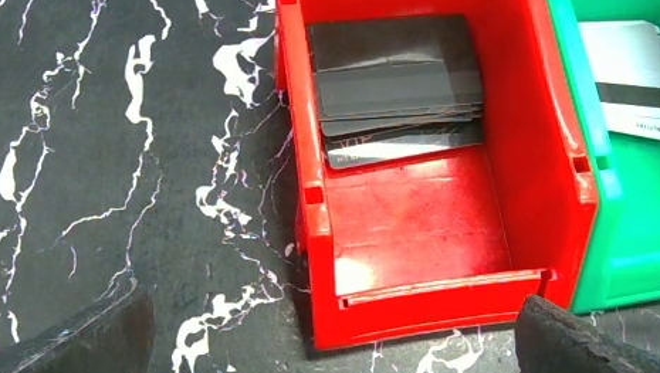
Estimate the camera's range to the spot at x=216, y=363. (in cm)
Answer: 28.9
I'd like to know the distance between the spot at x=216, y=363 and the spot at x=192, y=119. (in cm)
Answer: 12.8
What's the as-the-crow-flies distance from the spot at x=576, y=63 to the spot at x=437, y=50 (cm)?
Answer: 8.0
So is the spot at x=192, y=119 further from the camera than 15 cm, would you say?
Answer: Yes
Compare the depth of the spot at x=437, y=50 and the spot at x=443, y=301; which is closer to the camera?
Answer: spot at x=443, y=301
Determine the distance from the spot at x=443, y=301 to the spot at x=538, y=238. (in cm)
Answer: 5.8
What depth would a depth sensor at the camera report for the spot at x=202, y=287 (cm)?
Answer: 30.1
